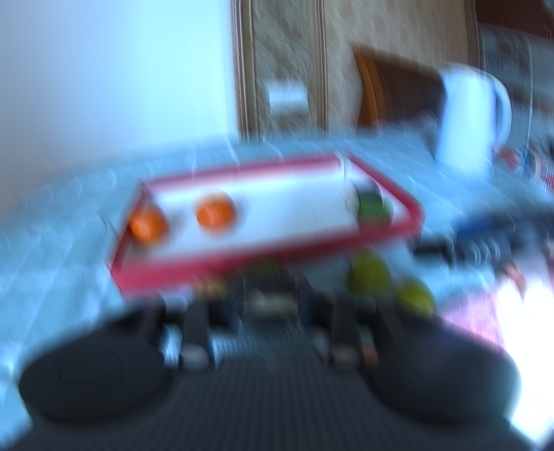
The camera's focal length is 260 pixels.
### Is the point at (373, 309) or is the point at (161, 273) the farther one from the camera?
The point at (161, 273)

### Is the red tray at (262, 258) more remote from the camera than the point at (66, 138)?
No

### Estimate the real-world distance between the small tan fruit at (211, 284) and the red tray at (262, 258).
48mm

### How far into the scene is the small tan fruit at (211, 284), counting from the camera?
181mm

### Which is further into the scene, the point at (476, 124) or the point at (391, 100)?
The point at (391, 100)

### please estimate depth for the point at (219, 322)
97mm

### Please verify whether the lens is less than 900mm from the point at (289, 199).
Yes

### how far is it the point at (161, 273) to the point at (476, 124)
615mm

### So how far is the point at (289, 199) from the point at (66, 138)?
810mm

